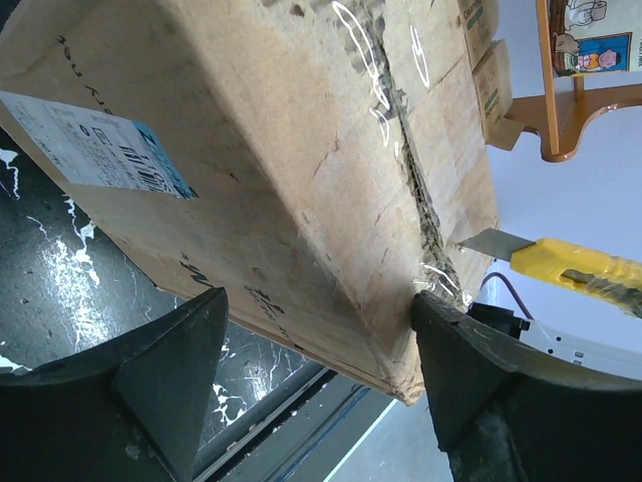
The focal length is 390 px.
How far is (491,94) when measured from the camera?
0.53 meters

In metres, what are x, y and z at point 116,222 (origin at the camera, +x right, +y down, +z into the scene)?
(-0.113, -0.012, 0.213)

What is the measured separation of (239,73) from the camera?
0.08 m

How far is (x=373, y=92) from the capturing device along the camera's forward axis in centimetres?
10.7

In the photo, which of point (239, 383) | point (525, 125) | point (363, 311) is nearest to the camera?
point (363, 311)

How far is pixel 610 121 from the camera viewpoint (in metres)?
0.62

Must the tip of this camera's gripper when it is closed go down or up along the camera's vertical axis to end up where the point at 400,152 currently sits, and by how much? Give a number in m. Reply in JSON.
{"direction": "up", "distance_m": 0.048}

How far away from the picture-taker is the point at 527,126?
56.0cm

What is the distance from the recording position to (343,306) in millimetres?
118

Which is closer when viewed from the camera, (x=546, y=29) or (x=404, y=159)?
(x=404, y=159)

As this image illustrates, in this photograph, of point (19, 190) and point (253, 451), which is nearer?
point (19, 190)

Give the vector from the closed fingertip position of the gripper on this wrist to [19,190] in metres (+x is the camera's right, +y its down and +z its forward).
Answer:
(-0.174, -0.051, 0.075)

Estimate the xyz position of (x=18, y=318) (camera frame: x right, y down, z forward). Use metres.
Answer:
(-0.182, 0.044, 0.232)

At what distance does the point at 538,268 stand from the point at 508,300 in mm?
784

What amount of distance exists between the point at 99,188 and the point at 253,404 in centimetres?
27.2

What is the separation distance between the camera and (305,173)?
92 millimetres

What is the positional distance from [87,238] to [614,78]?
2.197ft

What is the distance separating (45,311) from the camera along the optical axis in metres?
0.24

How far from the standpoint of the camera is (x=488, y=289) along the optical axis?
80.6 cm

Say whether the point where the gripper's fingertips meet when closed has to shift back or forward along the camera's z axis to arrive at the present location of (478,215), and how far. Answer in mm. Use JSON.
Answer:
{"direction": "forward", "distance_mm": 22}

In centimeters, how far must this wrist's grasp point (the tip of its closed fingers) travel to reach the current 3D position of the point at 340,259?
4.5

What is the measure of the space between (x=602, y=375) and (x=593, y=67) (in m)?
0.48

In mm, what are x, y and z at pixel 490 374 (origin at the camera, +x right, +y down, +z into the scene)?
(34, 26, 79)

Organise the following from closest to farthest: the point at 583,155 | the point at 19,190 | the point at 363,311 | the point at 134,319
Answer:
the point at 363,311 → the point at 19,190 → the point at 134,319 → the point at 583,155

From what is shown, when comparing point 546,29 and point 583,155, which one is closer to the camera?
point 546,29

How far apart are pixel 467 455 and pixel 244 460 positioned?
13.76 inches

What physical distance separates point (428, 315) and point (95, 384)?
9.3 cm
